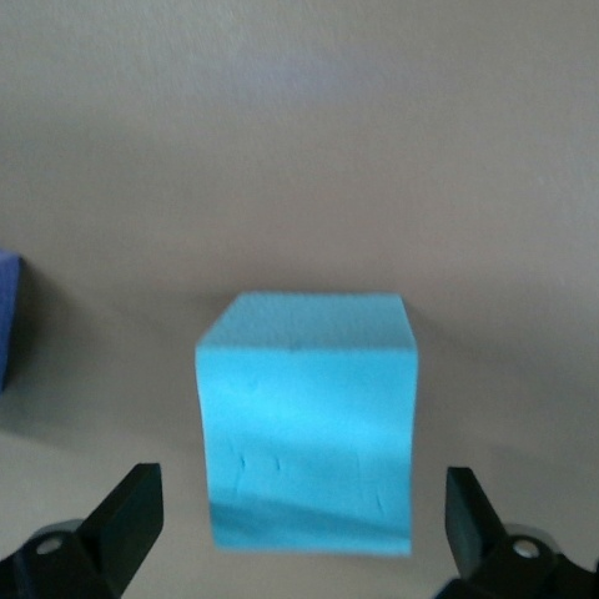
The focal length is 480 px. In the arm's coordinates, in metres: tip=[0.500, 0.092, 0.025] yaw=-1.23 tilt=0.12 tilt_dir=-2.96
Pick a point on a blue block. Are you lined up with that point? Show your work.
Blue block: at (307, 377)
Where the gripper would land: (308, 477)
Offset right in the picture ≈ 0.003 m
Offset up in the picture ≈ 0.049 m
Picture right, in the arm's axes = (cos(yaw), sin(yaw)) = (cos(-1.23), sin(-1.23)) = (0.334, -0.942)
Picture up, in the arm's axes = (-sin(yaw), cos(yaw)) = (0.942, 0.334)
Move = offset right * picture right + offset up * picture up = 0.003 * (0.334, -0.942) + 0.049 * (0.942, 0.334) = (0.047, 0.014) m
Goal = tip + move = (0.500, 0.092) + (0.047, 0.014) = (0.547, 0.106) m
Length of the move = sqrt(0.047^2 + 0.014^2) = 0.049 m
Lined up (within 0.02 m)? 0.049 >= 0.02, so no
